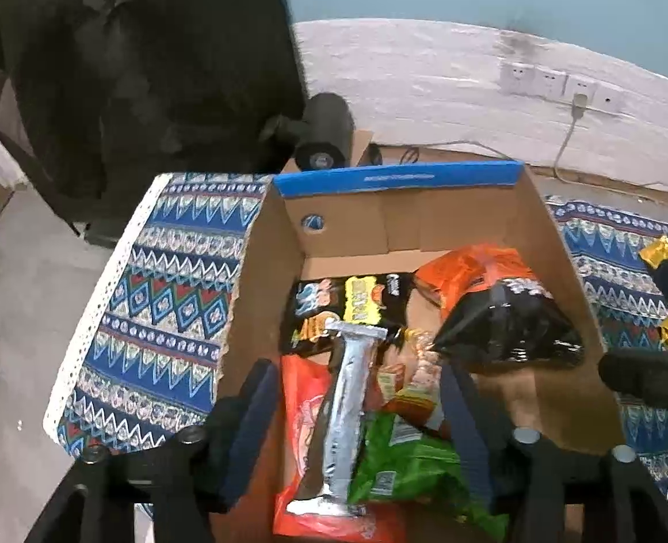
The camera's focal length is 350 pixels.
Question: How far off is the point at (285, 179) from whoever took this picture, in cm? Just the number.
Answer: 30.2

Question: Along the viewing direction, how far away is the point at (133, 150), in cm? Just the number.
Answer: 48.3

Question: What depth would a depth sensor at the camera report for the point at (336, 154), in cm? Just the number.
Answer: 76.8

Question: The point at (398, 261) and the point at (297, 121): which of them is farther from the lens?
Answer: point at (297, 121)

Question: Depth order question: does the point at (513, 382) come after the point at (498, 421) going away from the camera? (Y/N)
Answer: Y

Question: Estimate the true distance between the point at (297, 121) and the point at (336, 154). [cm] Just the number.
Answer: 12.7

Question: What distance separates the point at (498, 421) from the point at (513, 382), in cm? Just the number.
Answer: 22.1

Question: Compute the norm of the vector from the point at (133, 150) to the point at (285, 179). [cm] Just the number.
Answer: 35.5

